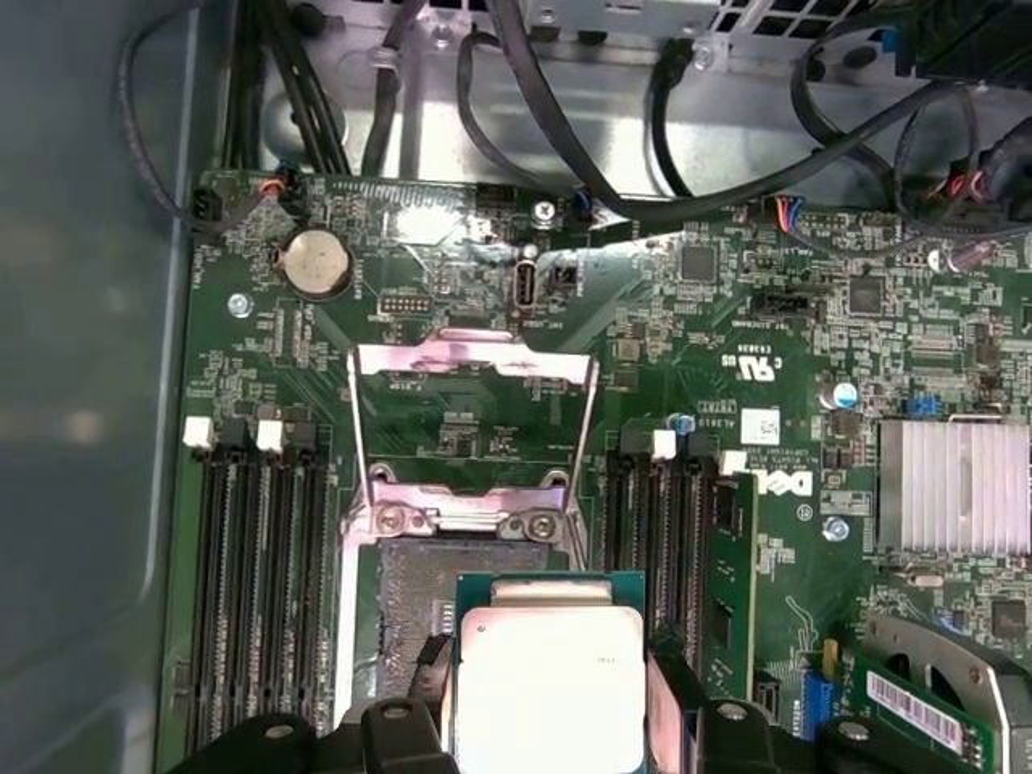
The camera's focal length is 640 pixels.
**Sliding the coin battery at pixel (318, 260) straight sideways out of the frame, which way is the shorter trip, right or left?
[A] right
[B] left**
[B]

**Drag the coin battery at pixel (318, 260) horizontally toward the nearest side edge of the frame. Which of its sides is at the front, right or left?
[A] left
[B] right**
[A]

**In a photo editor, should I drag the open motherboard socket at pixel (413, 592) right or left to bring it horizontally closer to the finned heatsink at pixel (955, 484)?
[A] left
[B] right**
[B]

